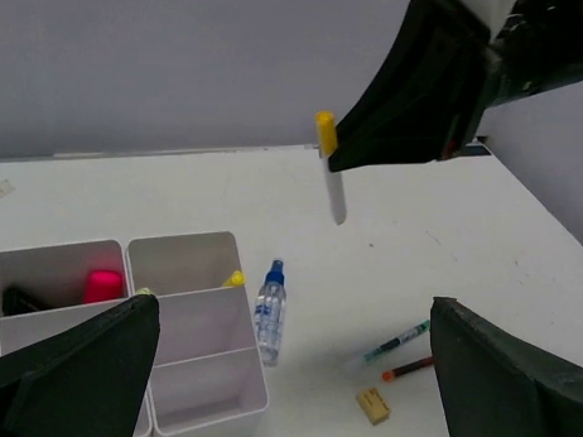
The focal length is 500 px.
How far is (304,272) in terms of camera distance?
619 mm

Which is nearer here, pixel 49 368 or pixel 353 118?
pixel 49 368

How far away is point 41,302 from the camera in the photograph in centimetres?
42.5

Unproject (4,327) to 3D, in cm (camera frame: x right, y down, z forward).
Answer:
(-21.2, 8.1, 36.7)

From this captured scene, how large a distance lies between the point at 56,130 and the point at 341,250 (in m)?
0.416

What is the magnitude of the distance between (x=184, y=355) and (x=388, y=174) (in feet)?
1.557

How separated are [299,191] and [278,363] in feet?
0.959

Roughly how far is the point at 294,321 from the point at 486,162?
1.870 feet

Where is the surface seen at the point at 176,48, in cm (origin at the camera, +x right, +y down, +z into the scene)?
(-14.9, -21.9, 66.2)

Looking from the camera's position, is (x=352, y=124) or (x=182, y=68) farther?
(x=182, y=68)

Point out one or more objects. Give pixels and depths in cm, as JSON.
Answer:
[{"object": "containers", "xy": [212, 428], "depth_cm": 39.1}]

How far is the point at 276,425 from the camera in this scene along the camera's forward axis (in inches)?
18.36

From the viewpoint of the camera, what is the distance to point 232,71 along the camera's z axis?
71.6 centimetres

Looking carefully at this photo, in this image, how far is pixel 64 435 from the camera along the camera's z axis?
0.307 ft

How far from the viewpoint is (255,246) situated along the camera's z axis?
0.632 m

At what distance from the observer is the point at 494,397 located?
9.2 centimetres

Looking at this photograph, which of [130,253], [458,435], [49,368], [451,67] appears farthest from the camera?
[130,253]

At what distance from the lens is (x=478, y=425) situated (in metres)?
0.100
